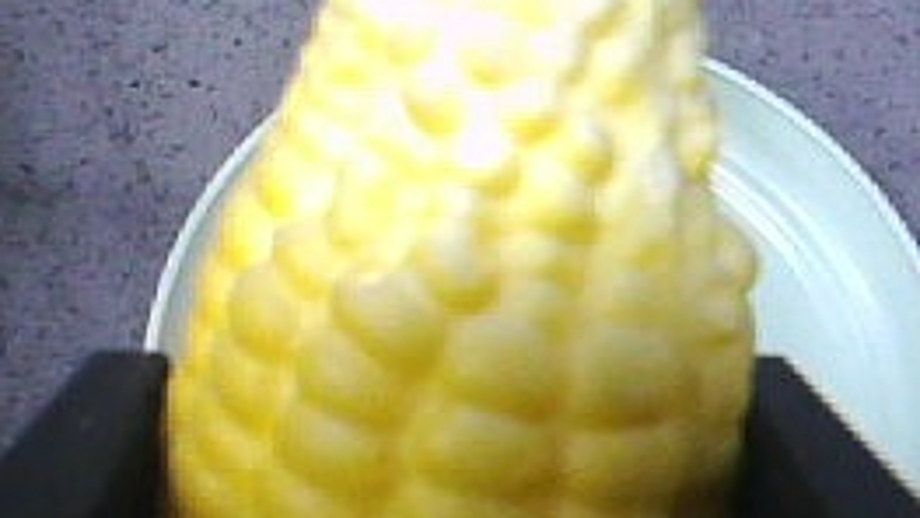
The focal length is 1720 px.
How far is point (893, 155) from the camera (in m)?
0.442
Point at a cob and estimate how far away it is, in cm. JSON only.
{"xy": [456, 404], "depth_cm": 9.5}
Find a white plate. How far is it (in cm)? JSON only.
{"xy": [851, 313], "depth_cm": 41.3}
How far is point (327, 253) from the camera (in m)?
0.099
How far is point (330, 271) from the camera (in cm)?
9.8
